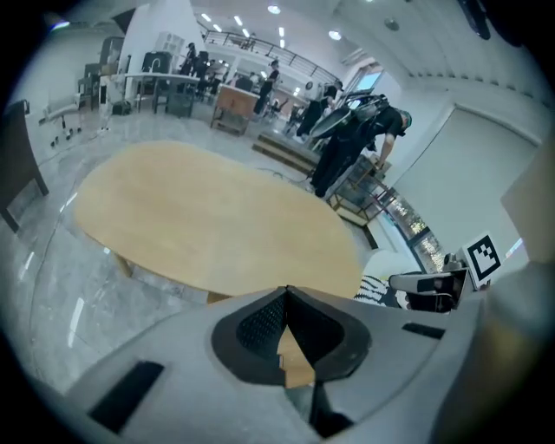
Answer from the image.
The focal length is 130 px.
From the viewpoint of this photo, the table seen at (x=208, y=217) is 28.6 cm away.
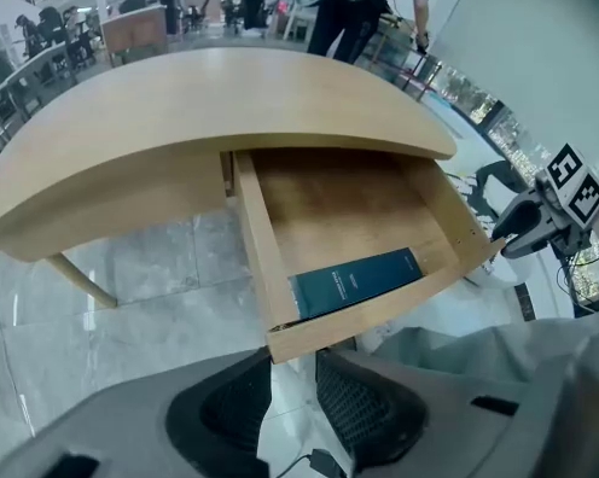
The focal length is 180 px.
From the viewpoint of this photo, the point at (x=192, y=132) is 12.1 cm away.
